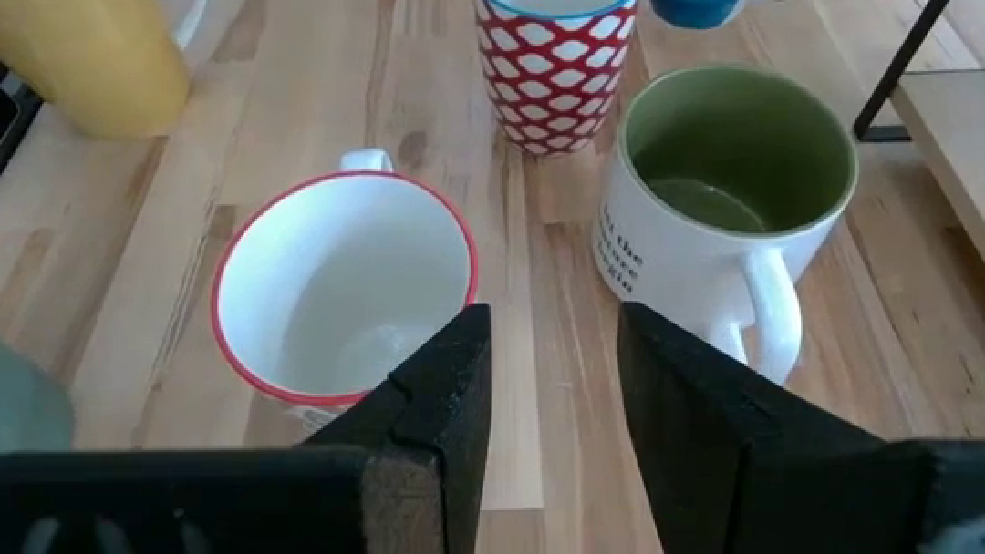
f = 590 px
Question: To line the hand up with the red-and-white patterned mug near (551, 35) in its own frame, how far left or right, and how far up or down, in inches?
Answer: right 0.4, up 1.7

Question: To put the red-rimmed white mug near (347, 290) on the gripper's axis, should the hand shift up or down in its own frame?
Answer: down

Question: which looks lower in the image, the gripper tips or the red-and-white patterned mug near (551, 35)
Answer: the gripper tips

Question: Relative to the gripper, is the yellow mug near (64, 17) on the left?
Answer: yes

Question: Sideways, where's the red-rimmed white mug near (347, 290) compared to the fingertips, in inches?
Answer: left 3.1

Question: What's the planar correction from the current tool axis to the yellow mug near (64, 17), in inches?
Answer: left 9.1, up 2.0

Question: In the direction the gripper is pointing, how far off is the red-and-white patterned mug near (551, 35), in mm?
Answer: 184

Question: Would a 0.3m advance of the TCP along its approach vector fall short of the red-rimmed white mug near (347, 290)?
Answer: no

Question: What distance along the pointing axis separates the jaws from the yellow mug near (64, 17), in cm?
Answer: 21.6

